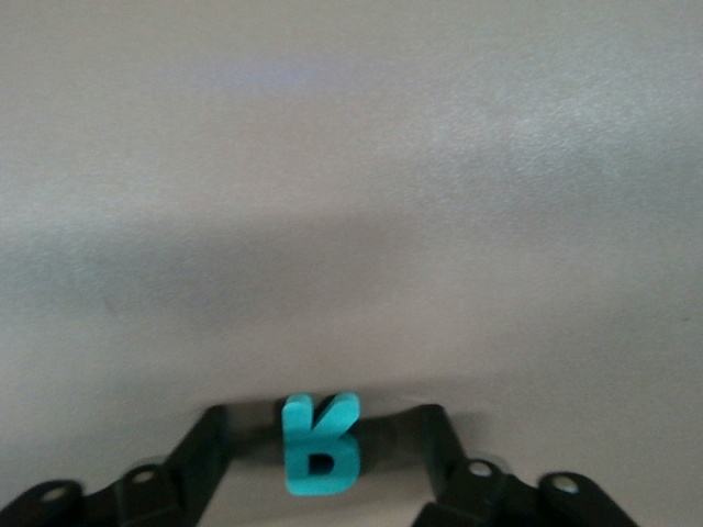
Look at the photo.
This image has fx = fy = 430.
Compute the distance from the fingertips to the teal letter. (Unit: millimetres)
Answer:
16 mm.
